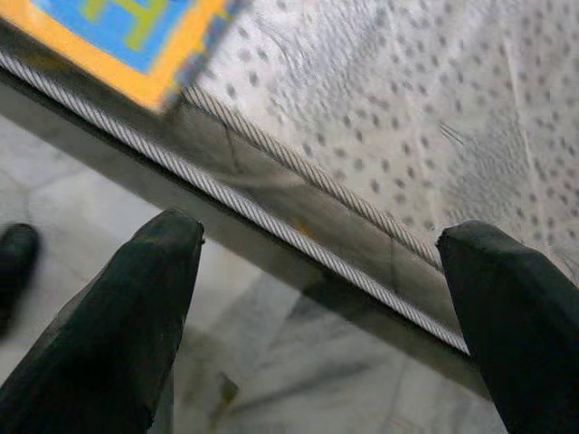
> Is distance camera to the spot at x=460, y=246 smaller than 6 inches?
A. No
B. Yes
B.
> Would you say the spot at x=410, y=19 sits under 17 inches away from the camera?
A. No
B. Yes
B.
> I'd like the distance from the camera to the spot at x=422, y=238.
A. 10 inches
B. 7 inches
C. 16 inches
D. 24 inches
A.
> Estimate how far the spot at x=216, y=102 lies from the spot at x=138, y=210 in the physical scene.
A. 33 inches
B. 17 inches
B.
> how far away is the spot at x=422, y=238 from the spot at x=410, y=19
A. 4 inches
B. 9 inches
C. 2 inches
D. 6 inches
D.
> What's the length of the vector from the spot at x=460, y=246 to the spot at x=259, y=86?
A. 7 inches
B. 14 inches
A.
